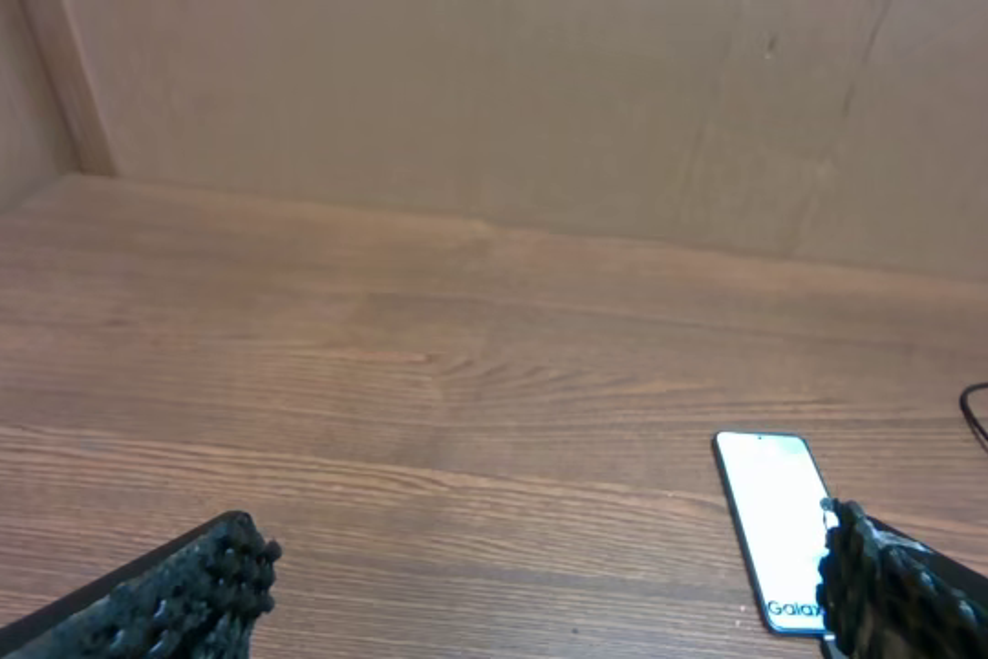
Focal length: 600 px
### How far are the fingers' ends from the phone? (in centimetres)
38.9

